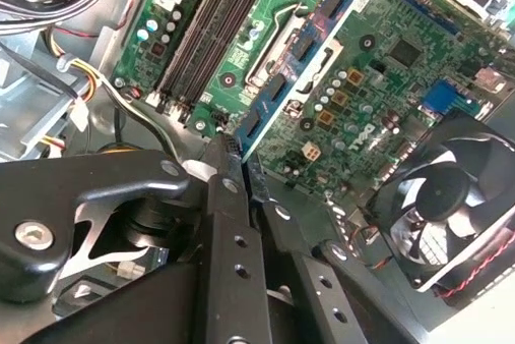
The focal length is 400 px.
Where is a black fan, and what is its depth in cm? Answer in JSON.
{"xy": [460, 181], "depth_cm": 24.0}
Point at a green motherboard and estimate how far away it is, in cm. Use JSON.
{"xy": [406, 48], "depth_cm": 29.6}
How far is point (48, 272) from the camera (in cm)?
7.2
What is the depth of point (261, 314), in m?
0.077
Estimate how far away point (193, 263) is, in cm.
9.4
